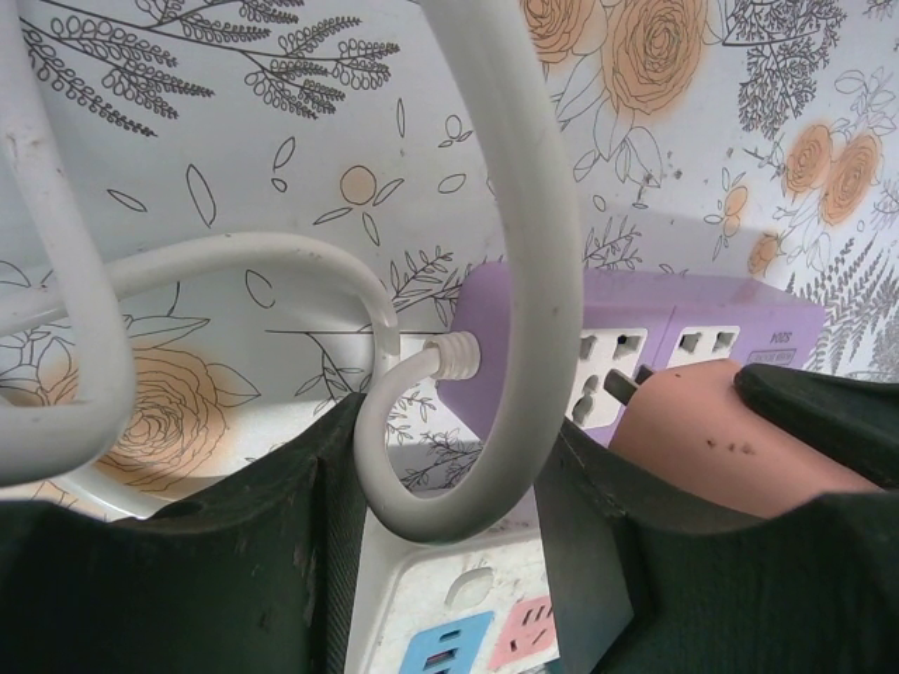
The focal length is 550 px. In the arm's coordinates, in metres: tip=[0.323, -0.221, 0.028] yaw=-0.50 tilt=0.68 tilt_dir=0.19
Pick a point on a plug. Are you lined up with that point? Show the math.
Plug: at (703, 437)
Spot straight below the gripper: (430, 390)
Error right in the image: about 0.019 m
Error up in the image: about 0.019 m (measured in the arm's xy plane; from this camera angle, the point appears below the landing spot)
Image right, in the arm's axes = (cos(yaw), sin(yaw)) = (cos(-0.50), sin(-0.50)) = (0.878, -0.479)
Image up, in the arm's axes = (-sin(yaw), cos(yaw)) = (0.479, 0.878)
Move = error right * image right + error up * image up = 0.019 * (0.878, -0.479) + 0.019 * (0.479, 0.878) = (0.026, 0.008) m
New position = tip + move = (0.323, -0.221) + (0.026, 0.008) = (0.349, -0.213) m
Distance to move = sqrt(0.026^2 + 0.008^2) = 0.027 m
Lined up (within 0.02 m)? 0.027 >= 0.02, so no
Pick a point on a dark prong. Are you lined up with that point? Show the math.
Dark prong: at (618, 384)
Spot straight below the gripper: (430, 390)
Error right in the image: about 0.039 m
Error up in the image: about 0.005 m
Image right, in the arm's axes = (cos(yaw), sin(yaw)) = (cos(-0.50), sin(-0.50)) = (0.878, -0.479)
Image up, in the arm's axes = (-sin(yaw), cos(yaw)) = (0.479, 0.878)
Move = error right * image right + error up * image up = 0.039 * (0.878, -0.479) + 0.005 * (0.479, 0.878) = (0.037, -0.014) m
New position = tip + move = (0.323, -0.221) + (0.037, -0.014) = (0.360, -0.235) m
Distance to move = sqrt(0.037^2 + (-0.014)^2) = 0.040 m
Lined up (within 0.02 m)? 0.040 >= 0.02, so no
